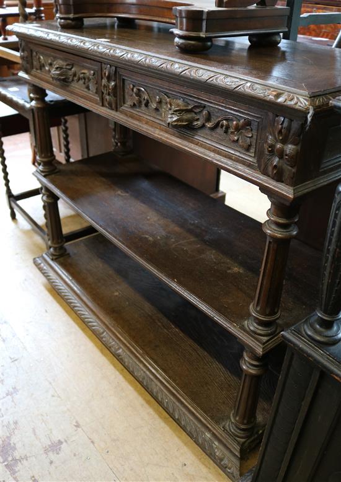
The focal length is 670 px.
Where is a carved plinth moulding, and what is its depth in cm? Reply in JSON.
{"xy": [145, 377], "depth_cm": 212.0}
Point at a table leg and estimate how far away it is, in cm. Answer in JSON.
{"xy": [46, 170], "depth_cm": 241.6}
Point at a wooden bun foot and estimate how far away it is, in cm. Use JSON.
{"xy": [193, 44], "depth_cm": 164.9}
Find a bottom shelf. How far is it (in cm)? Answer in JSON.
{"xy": [160, 344], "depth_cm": 219.1}
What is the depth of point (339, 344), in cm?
149.2
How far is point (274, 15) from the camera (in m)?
1.684
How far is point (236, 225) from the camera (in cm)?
212.7
